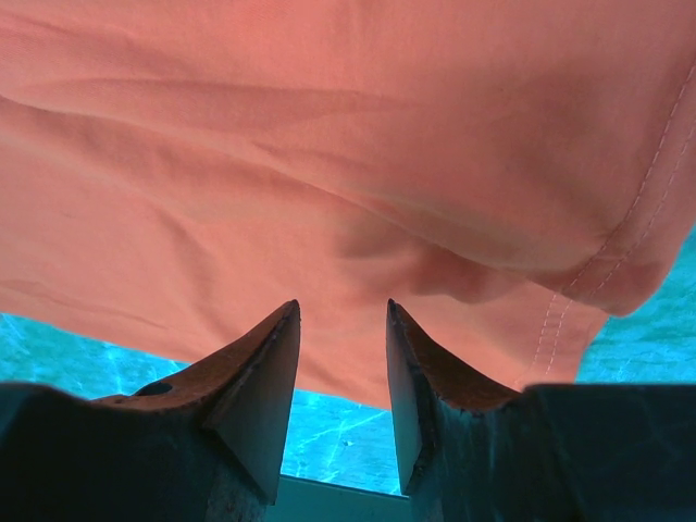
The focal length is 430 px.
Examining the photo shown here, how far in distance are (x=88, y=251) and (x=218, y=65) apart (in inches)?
5.12

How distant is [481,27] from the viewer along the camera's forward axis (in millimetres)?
105

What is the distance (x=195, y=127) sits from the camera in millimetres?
135

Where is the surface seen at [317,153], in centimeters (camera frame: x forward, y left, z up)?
(13.0, 1.2, 3.2)

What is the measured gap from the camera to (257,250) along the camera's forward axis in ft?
0.577

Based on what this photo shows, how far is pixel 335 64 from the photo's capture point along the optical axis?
0.119 metres

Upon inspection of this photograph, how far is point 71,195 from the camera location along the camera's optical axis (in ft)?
0.588

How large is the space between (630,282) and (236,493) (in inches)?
4.63

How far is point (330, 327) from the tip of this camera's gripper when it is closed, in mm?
50

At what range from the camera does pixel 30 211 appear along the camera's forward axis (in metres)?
0.193

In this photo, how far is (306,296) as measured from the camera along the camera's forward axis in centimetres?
18.8

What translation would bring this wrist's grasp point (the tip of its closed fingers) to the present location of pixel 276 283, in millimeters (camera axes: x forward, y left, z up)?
(37, 29, 8)

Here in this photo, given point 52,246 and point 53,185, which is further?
point 52,246

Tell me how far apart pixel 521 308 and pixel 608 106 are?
70 mm

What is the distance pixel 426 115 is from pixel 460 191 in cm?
2.4

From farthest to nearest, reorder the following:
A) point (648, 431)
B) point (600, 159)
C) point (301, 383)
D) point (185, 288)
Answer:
1. point (301, 383)
2. point (185, 288)
3. point (600, 159)
4. point (648, 431)

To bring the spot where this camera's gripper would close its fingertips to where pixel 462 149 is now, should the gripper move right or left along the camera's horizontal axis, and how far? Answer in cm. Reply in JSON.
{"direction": "right", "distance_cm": 3.5}

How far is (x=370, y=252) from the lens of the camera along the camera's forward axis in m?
0.159

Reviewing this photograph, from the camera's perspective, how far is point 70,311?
0.245 metres

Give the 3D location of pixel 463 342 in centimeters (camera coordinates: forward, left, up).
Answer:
(17.3, -4.3, -3.4)

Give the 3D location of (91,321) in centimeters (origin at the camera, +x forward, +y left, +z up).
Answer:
(24.6, 15.4, -3.6)

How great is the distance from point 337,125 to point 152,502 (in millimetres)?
101

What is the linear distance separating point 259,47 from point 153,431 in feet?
0.356

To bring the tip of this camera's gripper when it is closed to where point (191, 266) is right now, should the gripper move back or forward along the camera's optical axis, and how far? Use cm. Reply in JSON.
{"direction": "forward", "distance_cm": 4.3}

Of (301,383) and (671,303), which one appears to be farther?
(301,383)

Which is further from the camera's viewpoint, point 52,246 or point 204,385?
point 52,246

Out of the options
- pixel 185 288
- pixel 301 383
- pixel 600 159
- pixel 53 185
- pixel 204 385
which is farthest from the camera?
pixel 301 383
